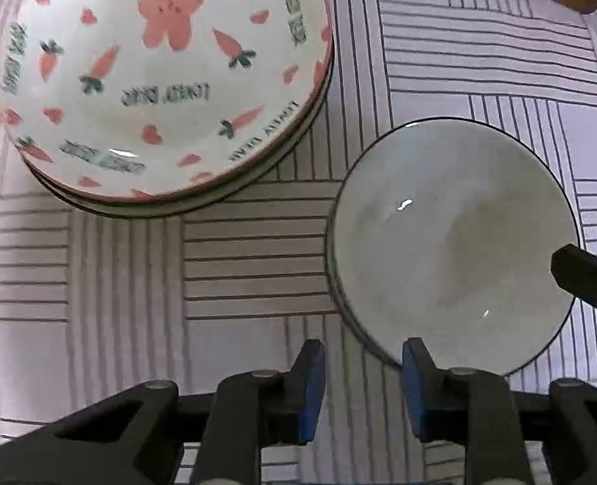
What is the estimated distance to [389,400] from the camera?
10.31 inches

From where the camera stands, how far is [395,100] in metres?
0.308

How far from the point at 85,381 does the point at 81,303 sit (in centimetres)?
4.5

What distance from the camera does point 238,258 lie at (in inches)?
11.09

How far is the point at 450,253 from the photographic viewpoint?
0.664ft

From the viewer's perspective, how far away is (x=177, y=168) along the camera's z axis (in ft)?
0.833

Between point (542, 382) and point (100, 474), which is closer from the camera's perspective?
point (100, 474)

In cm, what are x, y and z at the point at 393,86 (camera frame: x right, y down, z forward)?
(6.1, -10.4, 31.1)

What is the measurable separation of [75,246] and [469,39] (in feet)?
1.000

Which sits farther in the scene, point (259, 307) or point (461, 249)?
point (259, 307)

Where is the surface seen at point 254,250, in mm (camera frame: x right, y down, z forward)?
(-25, 5, 283)

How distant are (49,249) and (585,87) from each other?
0.402 meters

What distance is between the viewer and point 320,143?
0.299 meters

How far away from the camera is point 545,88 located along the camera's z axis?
32.2cm

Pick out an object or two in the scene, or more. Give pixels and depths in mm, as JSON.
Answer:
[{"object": "striped cloth", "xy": [28, 260], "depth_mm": 270}]

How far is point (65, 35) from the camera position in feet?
0.903

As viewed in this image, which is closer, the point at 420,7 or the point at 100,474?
the point at 100,474

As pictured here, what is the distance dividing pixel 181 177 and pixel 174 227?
0.045 m
